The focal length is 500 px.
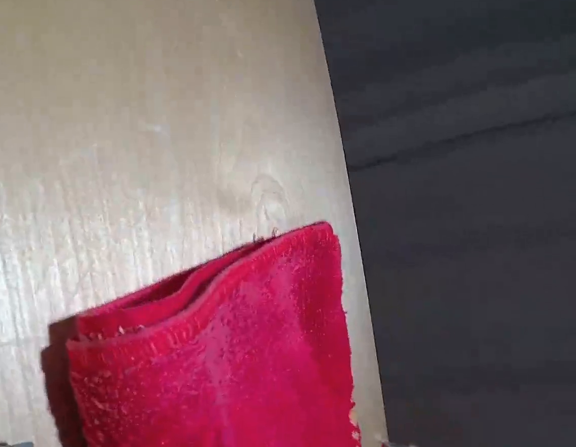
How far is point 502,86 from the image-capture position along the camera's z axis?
0.931 meters

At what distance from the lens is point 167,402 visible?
0.131 m

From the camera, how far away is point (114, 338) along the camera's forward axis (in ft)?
0.406

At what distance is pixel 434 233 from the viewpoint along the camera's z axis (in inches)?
38.32

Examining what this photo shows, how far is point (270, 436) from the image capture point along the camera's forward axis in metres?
0.196

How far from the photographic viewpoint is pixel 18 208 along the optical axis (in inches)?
5.23

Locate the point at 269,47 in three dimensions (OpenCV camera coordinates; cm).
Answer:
(-1.1, -11.8, 34.4)

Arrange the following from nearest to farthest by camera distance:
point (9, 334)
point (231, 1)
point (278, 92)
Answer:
point (9, 334), point (231, 1), point (278, 92)

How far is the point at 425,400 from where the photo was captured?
95.9 centimetres

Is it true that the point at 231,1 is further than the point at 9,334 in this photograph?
Yes

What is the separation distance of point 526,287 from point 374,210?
0.314m

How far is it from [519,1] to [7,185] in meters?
1.009

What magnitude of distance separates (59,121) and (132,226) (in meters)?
0.044

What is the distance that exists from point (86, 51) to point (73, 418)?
0.127m

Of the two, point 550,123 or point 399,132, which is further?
point 399,132

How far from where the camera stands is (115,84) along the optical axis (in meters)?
0.187

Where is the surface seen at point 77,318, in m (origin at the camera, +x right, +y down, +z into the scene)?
(-0.059, 0.025, 0.131)

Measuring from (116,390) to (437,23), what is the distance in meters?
1.004

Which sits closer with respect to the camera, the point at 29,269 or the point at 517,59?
the point at 29,269

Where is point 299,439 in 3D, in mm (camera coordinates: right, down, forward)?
(8, 98, 218)

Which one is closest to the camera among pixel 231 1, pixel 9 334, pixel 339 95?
pixel 9 334

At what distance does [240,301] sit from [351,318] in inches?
8.56

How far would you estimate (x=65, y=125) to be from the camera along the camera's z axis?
0.158m
